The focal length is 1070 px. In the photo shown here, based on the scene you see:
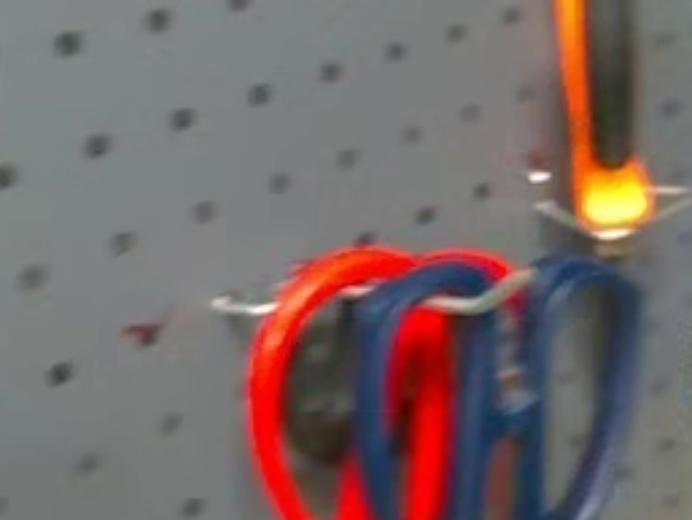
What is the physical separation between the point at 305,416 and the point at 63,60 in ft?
0.375

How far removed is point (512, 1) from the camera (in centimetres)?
32.4

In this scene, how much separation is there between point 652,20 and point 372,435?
179mm

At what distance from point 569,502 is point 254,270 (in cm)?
15.2

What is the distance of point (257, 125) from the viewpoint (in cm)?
27.4

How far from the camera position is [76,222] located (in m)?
0.248

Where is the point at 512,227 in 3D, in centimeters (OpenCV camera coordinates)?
(5.1, -1.0, 33.8)

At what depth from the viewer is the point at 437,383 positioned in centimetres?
29.7

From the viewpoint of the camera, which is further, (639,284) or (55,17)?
(639,284)

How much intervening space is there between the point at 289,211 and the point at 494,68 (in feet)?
0.273

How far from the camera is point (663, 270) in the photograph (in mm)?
387

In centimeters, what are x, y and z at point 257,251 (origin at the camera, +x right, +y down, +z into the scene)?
(-2.4, -0.2, 27.9)

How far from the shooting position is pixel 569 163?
1.130ft

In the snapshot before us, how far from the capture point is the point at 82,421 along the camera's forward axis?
0.256 metres

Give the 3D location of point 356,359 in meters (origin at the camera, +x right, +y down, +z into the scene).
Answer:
(0.003, 0.027, 0.285)

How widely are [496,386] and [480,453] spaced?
0.064 ft

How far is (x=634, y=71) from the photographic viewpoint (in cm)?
33.6

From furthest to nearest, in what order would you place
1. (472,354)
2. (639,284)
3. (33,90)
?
(639,284) > (472,354) > (33,90)

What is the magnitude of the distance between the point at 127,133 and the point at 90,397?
6.5 centimetres

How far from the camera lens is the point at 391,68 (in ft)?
0.981

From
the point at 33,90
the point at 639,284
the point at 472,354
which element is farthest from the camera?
the point at 639,284

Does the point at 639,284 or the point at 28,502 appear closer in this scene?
the point at 28,502
